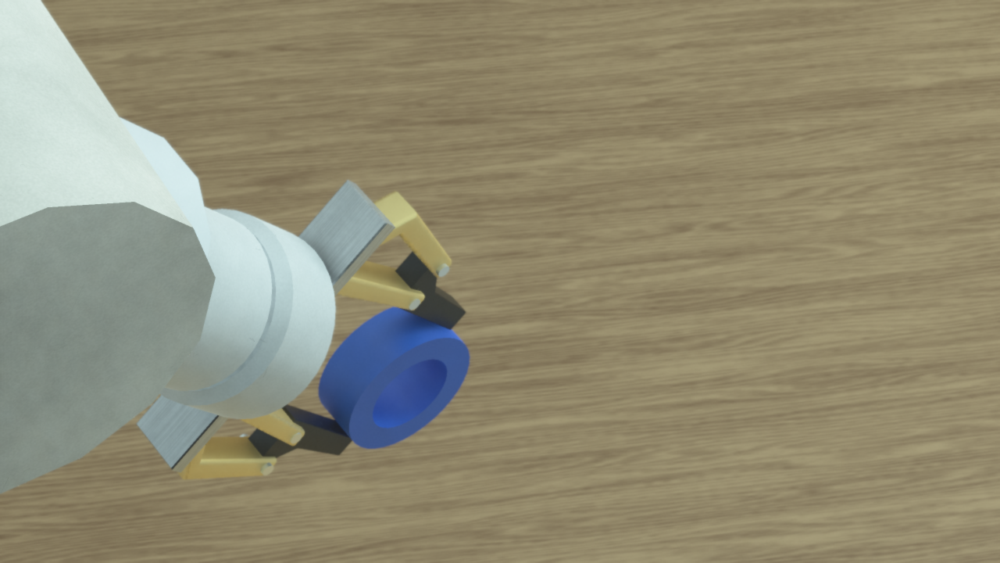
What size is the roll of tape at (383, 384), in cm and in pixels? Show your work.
Real span ≈ 4.9 cm
Opposite edges: (341, 427), (441, 327)
Span in pixels = sqrt((441 - 341)^2 + (427 - 327)^2) = 141 px
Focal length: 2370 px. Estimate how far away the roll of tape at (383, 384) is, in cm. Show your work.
Distance from the camera = focal length * real span / span in pixels = 2370 * 4.9 / 141 = 82.4 cm
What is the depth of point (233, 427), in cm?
203.7
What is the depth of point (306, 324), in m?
0.726
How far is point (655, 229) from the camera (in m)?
2.208
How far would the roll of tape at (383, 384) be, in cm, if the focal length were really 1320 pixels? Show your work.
Distance from the camera = focal length * real span / span in pixels = 1320 * 4.9 / 141 = 45.9 cm
